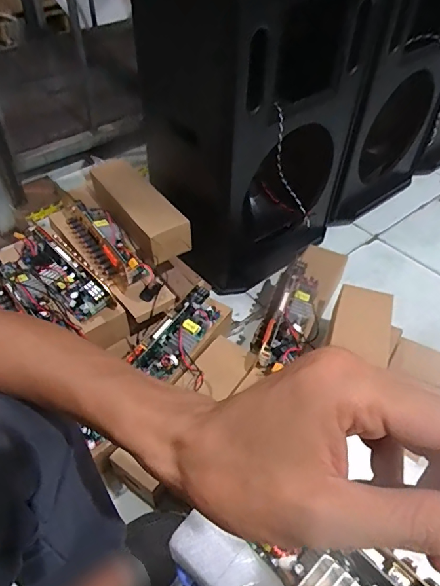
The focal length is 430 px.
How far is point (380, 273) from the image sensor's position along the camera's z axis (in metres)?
1.05

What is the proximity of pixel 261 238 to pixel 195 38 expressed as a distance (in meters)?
0.41

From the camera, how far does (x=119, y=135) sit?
1.34 meters

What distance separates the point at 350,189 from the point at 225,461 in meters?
1.05

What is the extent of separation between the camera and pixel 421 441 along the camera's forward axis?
0.475 ft

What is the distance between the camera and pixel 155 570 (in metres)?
0.58

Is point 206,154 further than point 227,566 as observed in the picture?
Yes

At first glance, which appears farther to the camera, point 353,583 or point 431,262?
point 431,262

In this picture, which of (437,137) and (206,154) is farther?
(437,137)

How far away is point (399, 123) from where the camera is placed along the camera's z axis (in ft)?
4.31

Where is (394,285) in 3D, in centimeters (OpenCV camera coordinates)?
(39.5, -1.6, 102.3)

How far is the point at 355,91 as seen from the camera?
901mm

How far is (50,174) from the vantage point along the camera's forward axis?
1.29 meters

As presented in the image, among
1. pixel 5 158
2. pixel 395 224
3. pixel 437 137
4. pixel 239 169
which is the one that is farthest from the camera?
pixel 437 137

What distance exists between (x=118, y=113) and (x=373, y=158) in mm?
803

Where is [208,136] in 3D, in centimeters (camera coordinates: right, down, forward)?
(-2.8, -32.4, 91.4)

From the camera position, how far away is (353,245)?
1.16 metres

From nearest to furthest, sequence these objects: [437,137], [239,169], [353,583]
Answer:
1. [353,583]
2. [239,169]
3. [437,137]

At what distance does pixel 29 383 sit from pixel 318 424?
0.18 m

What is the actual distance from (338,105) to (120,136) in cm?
71.3

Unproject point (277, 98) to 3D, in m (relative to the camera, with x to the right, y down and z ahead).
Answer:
(0.094, -0.329, 0.759)

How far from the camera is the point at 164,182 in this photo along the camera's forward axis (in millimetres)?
991

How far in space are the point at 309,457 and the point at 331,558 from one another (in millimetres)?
244
